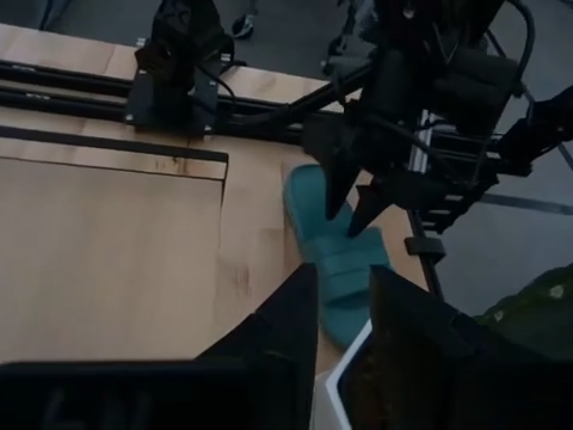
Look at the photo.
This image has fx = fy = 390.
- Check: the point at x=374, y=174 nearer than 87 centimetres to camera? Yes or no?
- yes
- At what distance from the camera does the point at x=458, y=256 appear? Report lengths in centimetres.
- about 168.8 centimetres
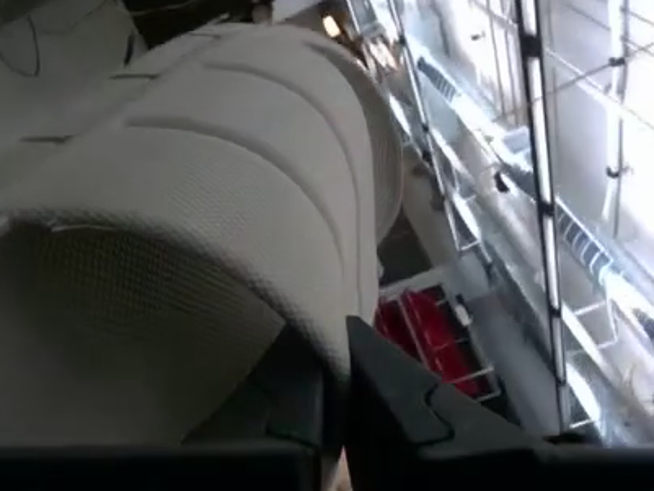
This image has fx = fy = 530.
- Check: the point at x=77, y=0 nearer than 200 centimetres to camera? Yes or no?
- no
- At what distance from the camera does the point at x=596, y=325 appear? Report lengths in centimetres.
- about 457.1 centimetres
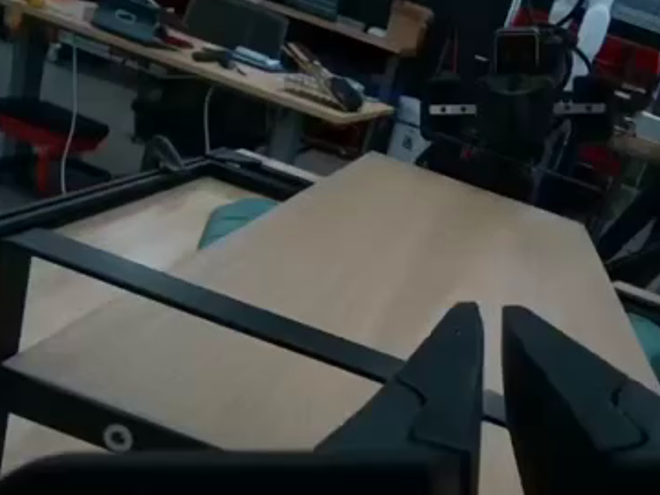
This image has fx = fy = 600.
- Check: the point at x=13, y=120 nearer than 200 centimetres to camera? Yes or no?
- no
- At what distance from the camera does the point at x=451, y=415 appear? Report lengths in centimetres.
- about 6.4 centimetres
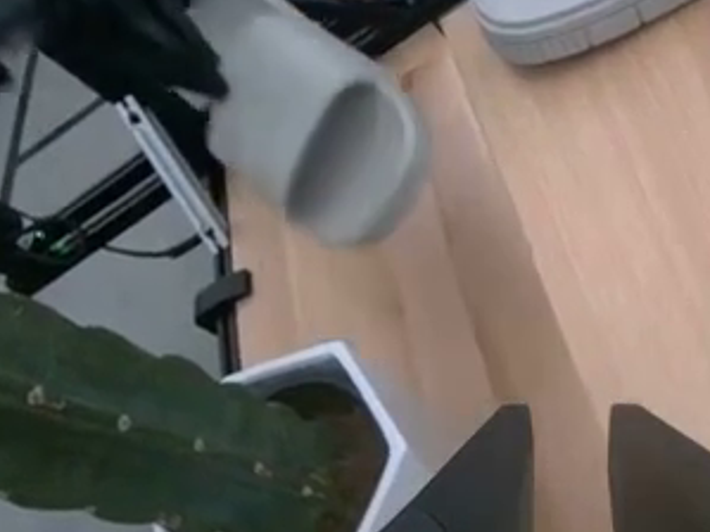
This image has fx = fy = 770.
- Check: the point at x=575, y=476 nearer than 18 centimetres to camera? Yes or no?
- no
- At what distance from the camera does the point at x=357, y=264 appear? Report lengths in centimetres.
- about 60.2 centimetres
